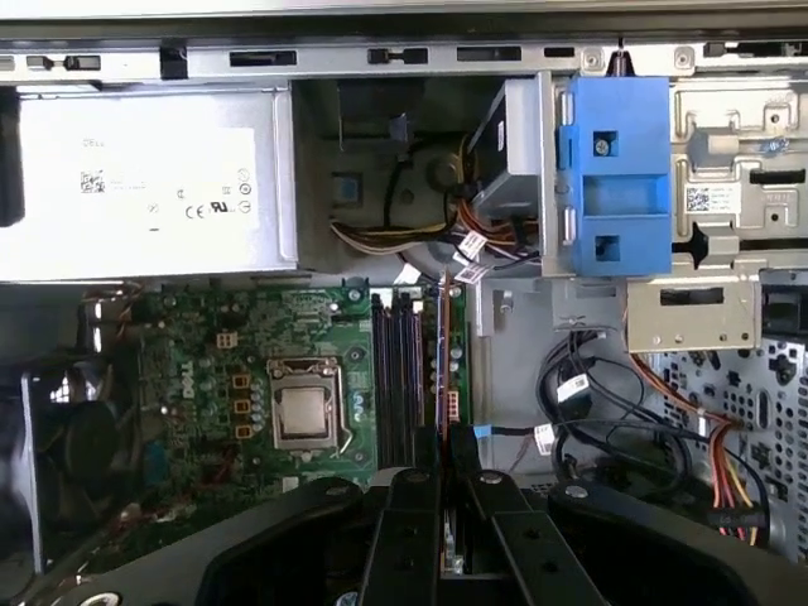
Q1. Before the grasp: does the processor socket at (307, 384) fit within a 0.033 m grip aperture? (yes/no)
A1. no

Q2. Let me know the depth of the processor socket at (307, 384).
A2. 14.1 in

